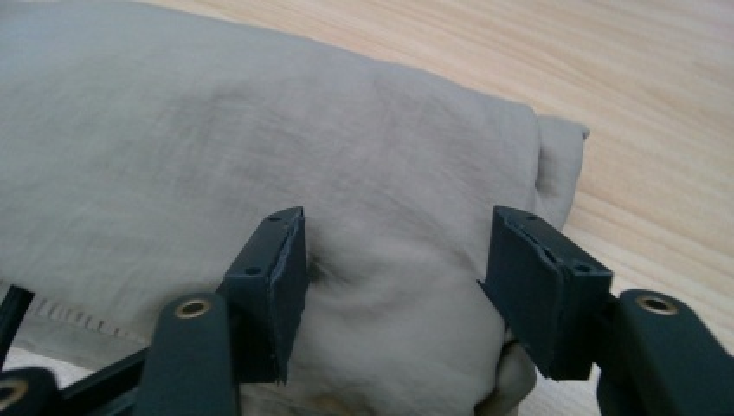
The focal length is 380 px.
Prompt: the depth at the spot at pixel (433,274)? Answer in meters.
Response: About 0.107 meters.

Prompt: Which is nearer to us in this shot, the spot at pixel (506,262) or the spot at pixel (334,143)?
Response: The spot at pixel (506,262).

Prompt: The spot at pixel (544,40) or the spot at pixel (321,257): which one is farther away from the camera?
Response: The spot at pixel (544,40).

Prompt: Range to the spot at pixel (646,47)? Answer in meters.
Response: About 0.257 meters.

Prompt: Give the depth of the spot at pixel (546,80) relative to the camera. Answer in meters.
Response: About 0.224 meters.

